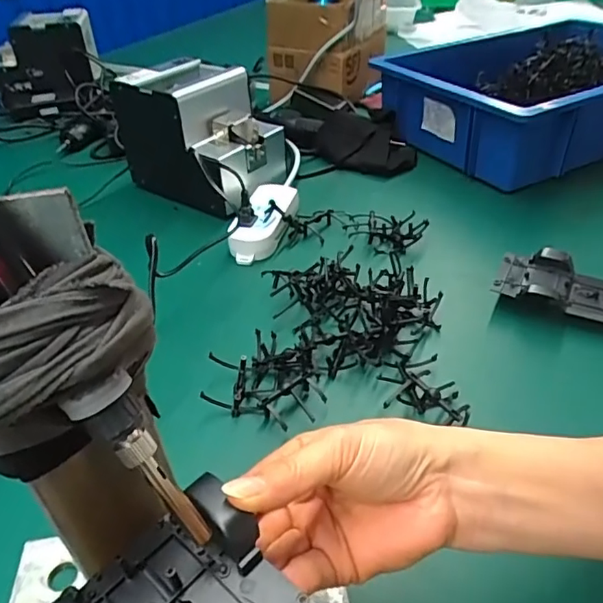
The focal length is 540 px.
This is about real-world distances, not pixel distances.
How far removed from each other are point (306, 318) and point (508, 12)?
160.7 cm

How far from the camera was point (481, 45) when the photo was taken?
92.5 centimetres

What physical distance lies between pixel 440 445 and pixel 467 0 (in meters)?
1.484

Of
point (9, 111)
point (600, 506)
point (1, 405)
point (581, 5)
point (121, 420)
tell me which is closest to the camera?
point (1, 405)

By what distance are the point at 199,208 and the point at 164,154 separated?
83mm

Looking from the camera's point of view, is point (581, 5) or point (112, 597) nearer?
point (112, 597)

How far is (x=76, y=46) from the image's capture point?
3.338ft

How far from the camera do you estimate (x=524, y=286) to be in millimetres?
503

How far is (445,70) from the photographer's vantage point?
0.910 metres

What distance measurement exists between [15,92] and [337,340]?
922 mm

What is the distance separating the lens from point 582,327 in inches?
18.99

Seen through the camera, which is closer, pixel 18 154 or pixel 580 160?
pixel 580 160

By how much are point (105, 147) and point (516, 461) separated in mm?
787

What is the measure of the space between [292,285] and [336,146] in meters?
0.348

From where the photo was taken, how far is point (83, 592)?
212mm

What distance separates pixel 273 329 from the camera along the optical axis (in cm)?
50.7

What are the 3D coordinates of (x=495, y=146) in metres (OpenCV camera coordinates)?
(0.243, -0.194, 0.683)

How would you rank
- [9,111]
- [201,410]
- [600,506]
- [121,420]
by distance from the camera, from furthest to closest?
[9,111], [201,410], [600,506], [121,420]

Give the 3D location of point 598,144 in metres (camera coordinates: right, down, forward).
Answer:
(0.401, -0.213, 0.736)

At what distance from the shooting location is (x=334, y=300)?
1.706 feet

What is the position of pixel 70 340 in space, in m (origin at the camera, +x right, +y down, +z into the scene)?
(-0.073, 0.012, 0.173)

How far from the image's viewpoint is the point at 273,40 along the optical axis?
3.140 ft

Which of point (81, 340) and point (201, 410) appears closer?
point (81, 340)
